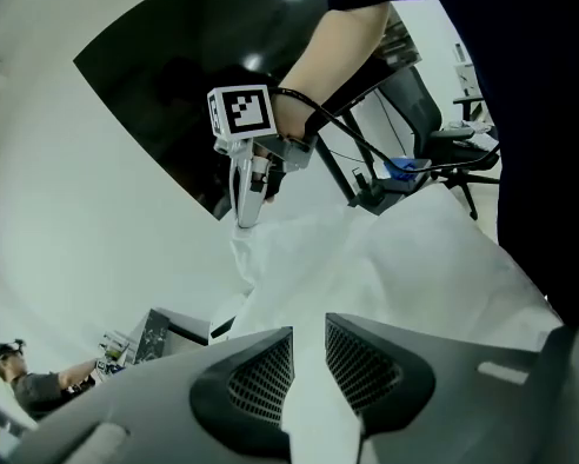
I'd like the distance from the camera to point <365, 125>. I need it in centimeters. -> about 99.7 centimeters
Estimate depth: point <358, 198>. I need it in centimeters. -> about 78.7 centimeters
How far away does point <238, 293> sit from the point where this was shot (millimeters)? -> about 1097 millimeters
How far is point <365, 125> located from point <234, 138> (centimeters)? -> about 114.6 centimeters
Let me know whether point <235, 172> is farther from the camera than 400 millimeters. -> nope
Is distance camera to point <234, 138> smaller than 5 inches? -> nope
